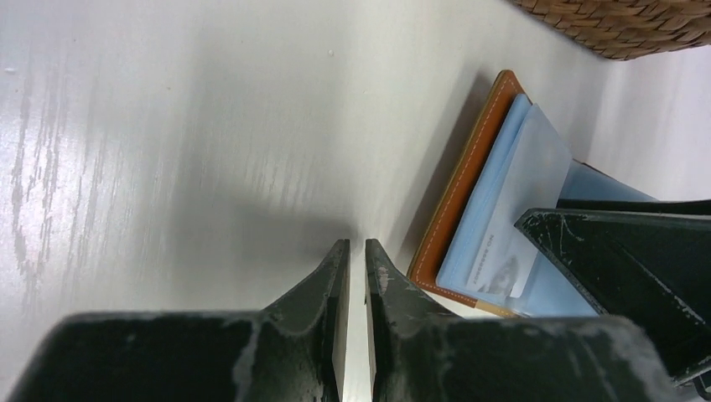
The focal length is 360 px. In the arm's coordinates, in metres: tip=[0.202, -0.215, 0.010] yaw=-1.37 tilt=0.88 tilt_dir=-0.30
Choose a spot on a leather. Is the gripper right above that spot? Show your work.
Leather: at (507, 88)
Where the gripper would land: (351, 244)
Offset right in the picture: about 0.074 m
Offset up in the picture: about 0.068 m
Picture right, in the arm's axes = (cos(yaw), sin(yaw)) = (cos(-1.37), sin(-1.37)) = (0.199, -0.980)
Picture up, in the arm's axes = (-sin(yaw), cos(yaw)) = (0.980, 0.199)
Move = offset right * picture right + offset up * picture up = 0.074 * (0.199, -0.980) + 0.068 * (0.980, 0.199) = (0.081, -0.059) m
New position = tip + move = (0.202, -0.215) + (0.081, -0.059) = (0.283, -0.274) m
Distance to move = sqrt(0.081^2 + (-0.059)^2) = 0.100 m
Lined up (within 0.02 m)? 0.100 >= 0.02, so no
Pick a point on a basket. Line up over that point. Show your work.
Basket: at (628, 29)
Where the gripper would land: (351, 244)
Offset right in the picture: about 0.139 m
Offset up in the picture: about 0.098 m
Picture right, in the arm's axes = (cos(yaw), sin(yaw)) = (cos(-1.37), sin(-1.37)) = (0.199, -0.980)
Picture up, in the arm's axes = (-sin(yaw), cos(yaw)) = (0.980, 0.199)
Move = offset right * picture right + offset up * picture up = 0.139 * (0.199, -0.980) + 0.098 * (0.980, 0.199) = (0.124, -0.117) m
New position = tip + move = (0.202, -0.215) + (0.124, -0.117) = (0.326, -0.332) m
Distance to move = sqrt(0.124^2 + (-0.117)^2) = 0.170 m
Lined up to begin with (within 0.02 m)? 0.170 >= 0.02, so no
